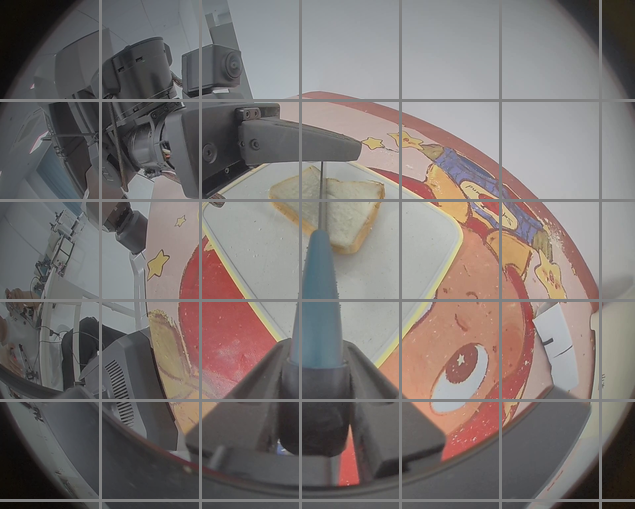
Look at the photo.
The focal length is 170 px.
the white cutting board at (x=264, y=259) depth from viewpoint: 0.151 m
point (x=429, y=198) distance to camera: 0.174 m
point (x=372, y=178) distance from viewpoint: 0.193 m
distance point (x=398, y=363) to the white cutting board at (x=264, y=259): 0.136 m
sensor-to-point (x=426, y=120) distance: 0.295 m
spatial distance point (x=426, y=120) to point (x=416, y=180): 0.275 m
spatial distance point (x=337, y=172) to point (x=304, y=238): 0.105 m
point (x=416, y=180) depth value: 0.191 m
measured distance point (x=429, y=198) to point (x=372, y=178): 0.071 m
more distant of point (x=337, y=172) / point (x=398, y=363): Point (x=337, y=172)
